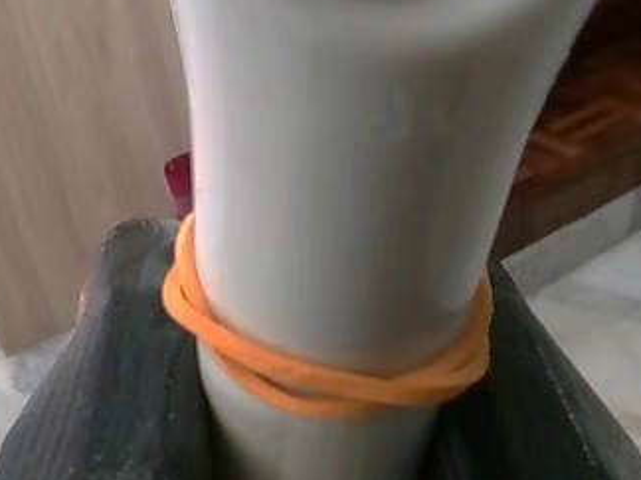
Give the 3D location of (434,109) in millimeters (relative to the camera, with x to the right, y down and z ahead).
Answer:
(8, -9, 59)

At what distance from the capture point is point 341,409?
0.197 feet

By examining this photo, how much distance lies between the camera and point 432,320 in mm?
60

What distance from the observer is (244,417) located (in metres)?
0.063

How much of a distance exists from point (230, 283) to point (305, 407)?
1.1 cm

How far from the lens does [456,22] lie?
5.6 centimetres

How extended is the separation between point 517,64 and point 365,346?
0.023m

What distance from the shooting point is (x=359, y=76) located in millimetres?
57

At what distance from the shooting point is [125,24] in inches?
44.46

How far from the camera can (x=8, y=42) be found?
3.448 ft

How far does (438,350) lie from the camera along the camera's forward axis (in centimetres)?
6.2

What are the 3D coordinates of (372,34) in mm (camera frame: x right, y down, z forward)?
(4, -14, 56)

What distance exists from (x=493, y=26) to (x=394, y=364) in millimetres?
25

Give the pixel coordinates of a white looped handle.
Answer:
(327,228)

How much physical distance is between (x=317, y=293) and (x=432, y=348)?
11mm
